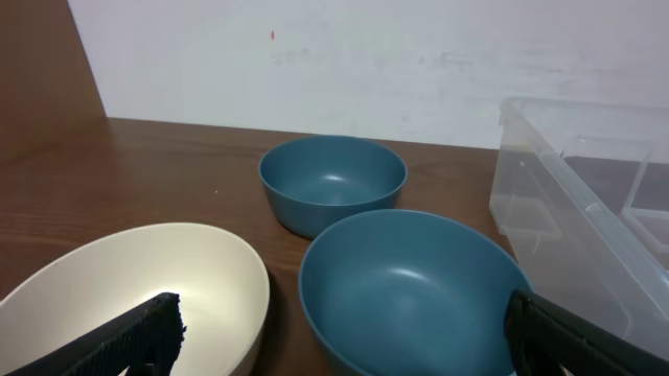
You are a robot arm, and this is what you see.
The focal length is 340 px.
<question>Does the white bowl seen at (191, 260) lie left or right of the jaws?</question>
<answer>Left</answer>
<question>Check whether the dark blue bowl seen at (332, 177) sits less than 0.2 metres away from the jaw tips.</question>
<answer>Nope</answer>
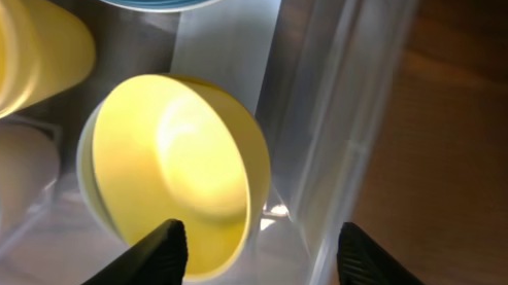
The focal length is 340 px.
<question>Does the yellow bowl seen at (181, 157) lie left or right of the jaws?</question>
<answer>Left</answer>
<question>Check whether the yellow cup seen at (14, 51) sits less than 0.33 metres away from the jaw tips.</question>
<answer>Yep</answer>
